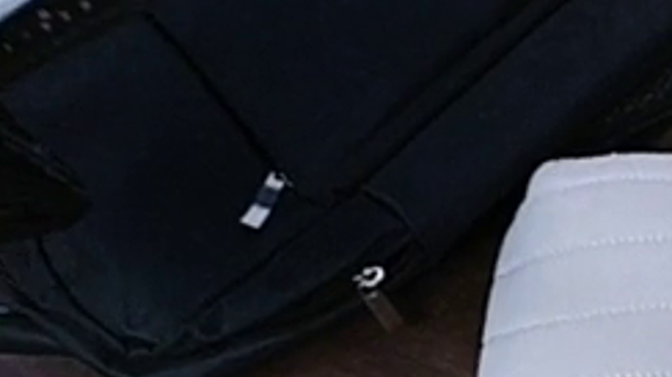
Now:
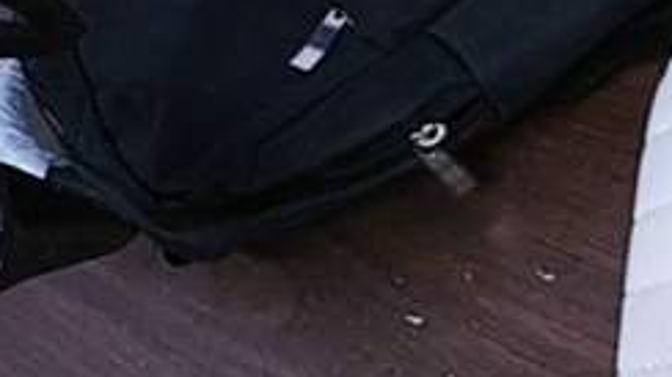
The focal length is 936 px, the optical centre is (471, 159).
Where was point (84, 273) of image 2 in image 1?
[6, 368]
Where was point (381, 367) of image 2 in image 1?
out of view
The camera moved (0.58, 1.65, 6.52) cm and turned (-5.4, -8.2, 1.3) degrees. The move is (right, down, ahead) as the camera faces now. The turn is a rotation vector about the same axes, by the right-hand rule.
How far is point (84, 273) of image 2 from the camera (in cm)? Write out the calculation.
Same point in image 1: (6, 368)
Lens distortion: too large to triangulate
Depth ≈ 39.4 cm
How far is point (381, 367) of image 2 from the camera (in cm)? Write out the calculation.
Same point in image 1: out of view, so can't triangulate
Depth ≈ 30.6 cm
